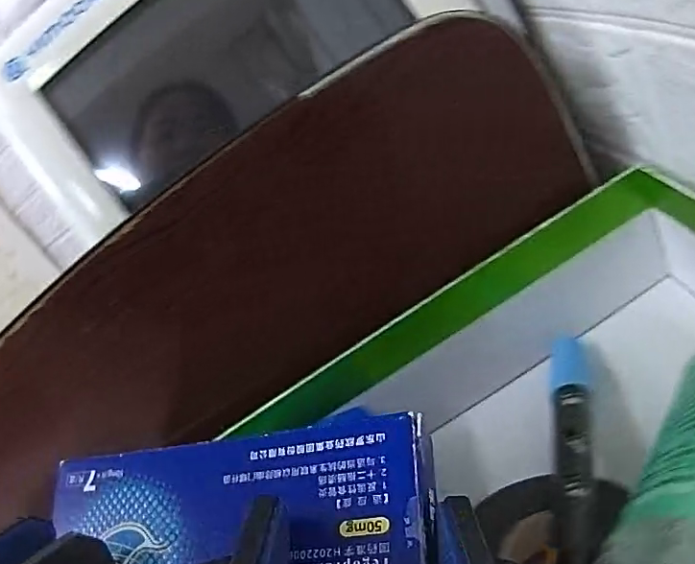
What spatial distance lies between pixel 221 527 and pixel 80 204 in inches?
7.67

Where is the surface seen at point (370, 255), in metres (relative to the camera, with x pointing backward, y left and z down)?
(-0.251, -0.010, -0.011)

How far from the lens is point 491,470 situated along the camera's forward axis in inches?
9.88

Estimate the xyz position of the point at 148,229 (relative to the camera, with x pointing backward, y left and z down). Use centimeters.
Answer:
(-23.0, 8.0, -2.3)

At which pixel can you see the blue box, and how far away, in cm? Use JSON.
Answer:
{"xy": [337, 489], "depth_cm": 12.1}

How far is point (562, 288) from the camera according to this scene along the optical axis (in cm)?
26.2

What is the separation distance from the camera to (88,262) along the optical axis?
0.23m

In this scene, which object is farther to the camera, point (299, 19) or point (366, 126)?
point (299, 19)

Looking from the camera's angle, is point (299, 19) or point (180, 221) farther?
point (299, 19)

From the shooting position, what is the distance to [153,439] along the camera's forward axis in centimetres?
27.2

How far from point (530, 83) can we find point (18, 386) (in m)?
0.27

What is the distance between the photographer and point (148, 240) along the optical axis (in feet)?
0.76

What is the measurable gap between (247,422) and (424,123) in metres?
0.15

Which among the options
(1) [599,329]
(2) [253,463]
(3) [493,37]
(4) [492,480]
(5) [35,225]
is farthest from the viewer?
(5) [35,225]

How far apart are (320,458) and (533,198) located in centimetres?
17.2

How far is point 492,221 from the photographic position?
0.25m

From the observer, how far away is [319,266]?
249 mm

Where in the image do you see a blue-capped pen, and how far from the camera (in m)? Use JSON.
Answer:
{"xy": [573, 416], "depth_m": 0.211}

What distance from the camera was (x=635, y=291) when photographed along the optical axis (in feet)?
0.89
